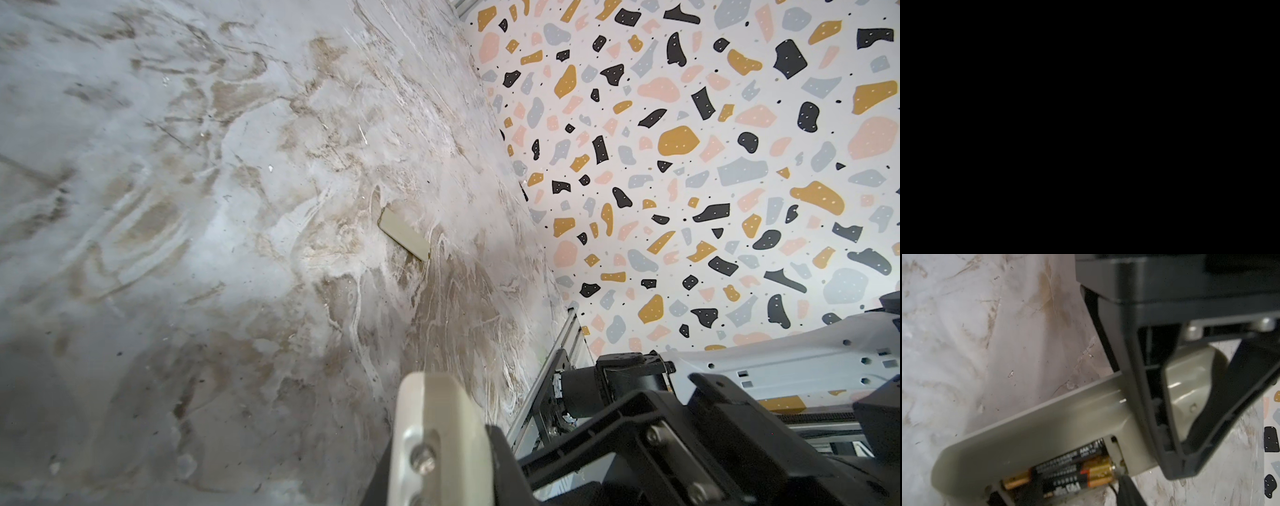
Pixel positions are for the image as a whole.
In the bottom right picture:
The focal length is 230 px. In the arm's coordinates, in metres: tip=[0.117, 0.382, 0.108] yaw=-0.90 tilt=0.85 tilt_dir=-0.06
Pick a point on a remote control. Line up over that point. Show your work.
Remote control: pixel (1042, 432)
Spot straight below the gripper: (1077, 487)
Gap right in the image ≈ -0.015 m
Gap up in the image ≈ 0.022 m
Image right, in the arm's axes = (cos(yaw), sin(yaw)) = (cos(-0.90), sin(-0.90)) = (0.622, -0.783)
Image up, in the arm's axes = (-sin(yaw), cos(yaw)) = (0.783, 0.622)
Move = gap right * image right + gap up * image up = -0.015 * (0.622, -0.783) + 0.022 * (0.783, 0.622) = (0.008, 0.025) m
Goal = tip + move = (0.117, 0.382) + (0.008, 0.025) = (0.125, 0.407) m
Distance to move = sqrt(0.008^2 + 0.025^2) = 0.026 m
Lined up before the move (within 0.02 m)? 0.026 >= 0.02, so no
